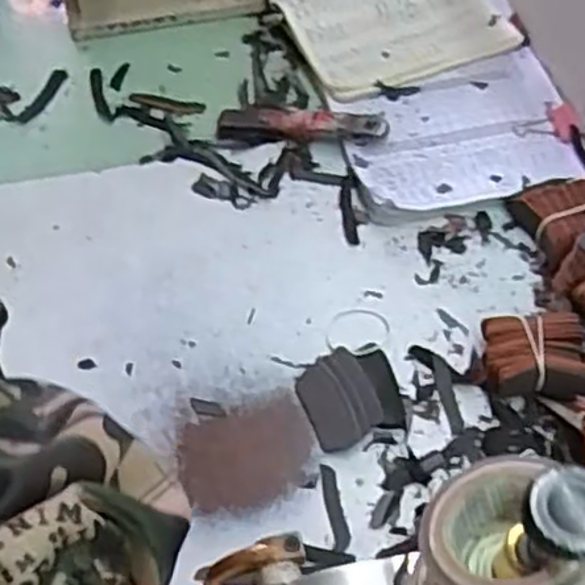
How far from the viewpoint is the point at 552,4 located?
0.907 metres

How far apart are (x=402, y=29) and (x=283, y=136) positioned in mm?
183

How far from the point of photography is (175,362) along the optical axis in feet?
2.103

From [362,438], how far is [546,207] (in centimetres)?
25.3

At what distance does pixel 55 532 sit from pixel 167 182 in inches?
19.52

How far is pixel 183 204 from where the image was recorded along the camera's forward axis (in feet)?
2.419

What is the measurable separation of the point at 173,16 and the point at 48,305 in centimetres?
33.8

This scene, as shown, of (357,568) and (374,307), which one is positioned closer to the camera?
(357,568)

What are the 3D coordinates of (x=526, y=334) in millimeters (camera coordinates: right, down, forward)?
(174, 32, 620)

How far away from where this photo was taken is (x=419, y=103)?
787 millimetres

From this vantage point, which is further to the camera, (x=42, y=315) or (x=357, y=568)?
(x=42, y=315)

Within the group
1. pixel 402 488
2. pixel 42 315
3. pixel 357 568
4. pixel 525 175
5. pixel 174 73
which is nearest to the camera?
pixel 357 568

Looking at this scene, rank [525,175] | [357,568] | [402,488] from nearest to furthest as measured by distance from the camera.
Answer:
[357,568], [402,488], [525,175]

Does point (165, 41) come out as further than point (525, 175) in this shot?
Yes

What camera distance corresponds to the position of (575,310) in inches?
25.08

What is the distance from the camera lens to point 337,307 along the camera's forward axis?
669 mm

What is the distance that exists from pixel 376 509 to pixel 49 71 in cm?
51.1

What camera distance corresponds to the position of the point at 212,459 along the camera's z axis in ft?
1.941

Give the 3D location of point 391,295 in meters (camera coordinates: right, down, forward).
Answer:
(0.080, 0.004, 0.679)

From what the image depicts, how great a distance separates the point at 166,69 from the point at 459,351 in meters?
0.397

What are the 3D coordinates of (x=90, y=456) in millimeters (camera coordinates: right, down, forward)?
(-82, 67, 341)

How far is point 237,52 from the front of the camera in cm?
85.5

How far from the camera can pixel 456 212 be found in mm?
721
